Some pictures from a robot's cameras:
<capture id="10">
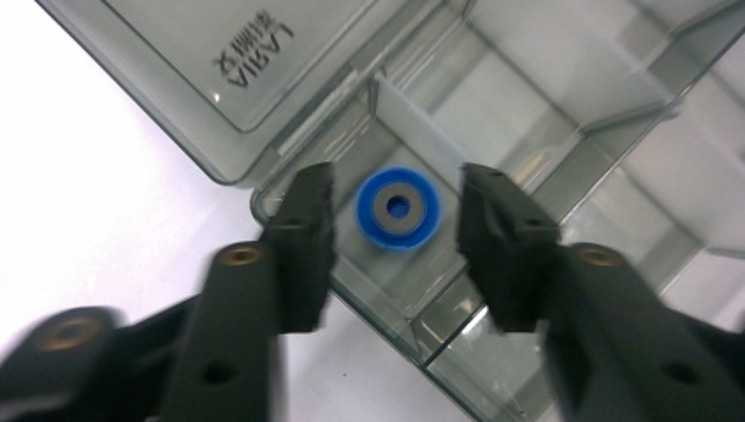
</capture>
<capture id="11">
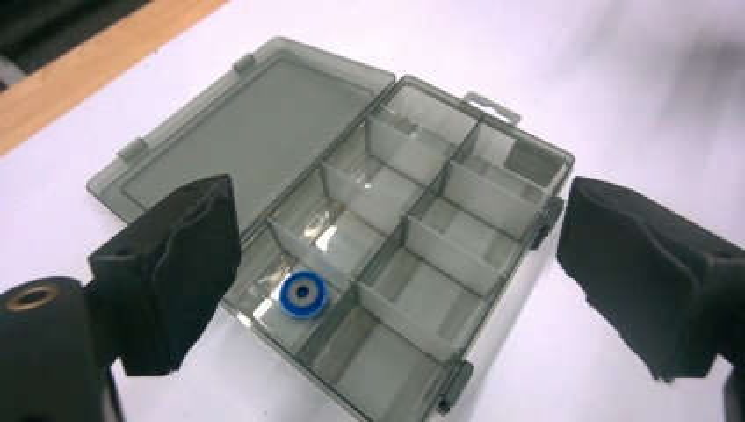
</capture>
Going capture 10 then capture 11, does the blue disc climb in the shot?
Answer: no
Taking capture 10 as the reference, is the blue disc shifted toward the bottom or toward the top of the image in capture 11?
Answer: toward the bottom
